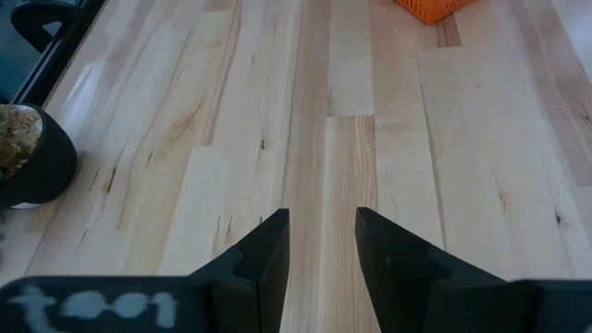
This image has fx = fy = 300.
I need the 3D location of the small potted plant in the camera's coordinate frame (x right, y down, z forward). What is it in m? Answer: (-0.226, -0.015, 0.258)
